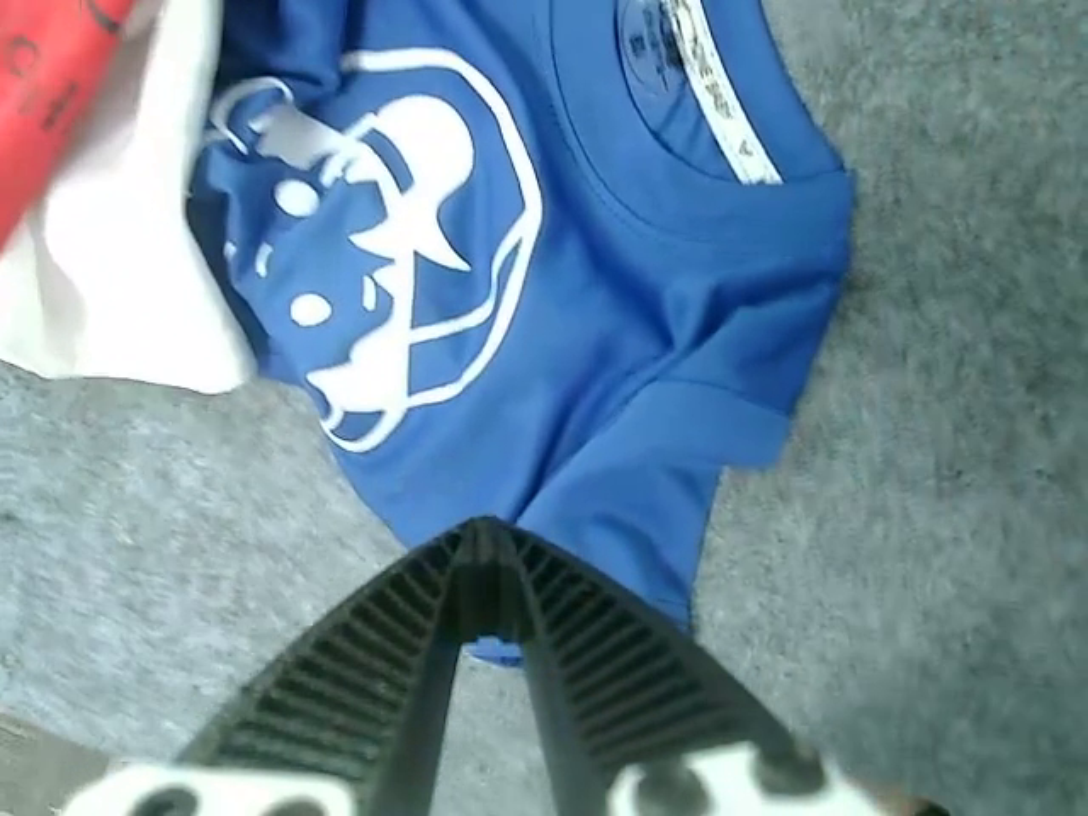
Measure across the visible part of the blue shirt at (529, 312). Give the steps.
Actual size ≈ 18.0 cm
Edge pixels: (238, 312), (830, 312)
Apparent size = 830 − 238 = 592 px
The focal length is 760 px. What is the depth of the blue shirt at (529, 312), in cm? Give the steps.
Distance = focal length × actual size ÷ apparent size = 760 × 18.0 ÷ 592 = 23.1 cm
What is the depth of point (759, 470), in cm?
24.2
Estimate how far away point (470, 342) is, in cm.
22.7
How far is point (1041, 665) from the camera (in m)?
0.239
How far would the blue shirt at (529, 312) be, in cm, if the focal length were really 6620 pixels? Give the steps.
Distance = focal length × actual size ÷ apparent size = 6620 × 18.0 ÷ 592 = 201.3 cm
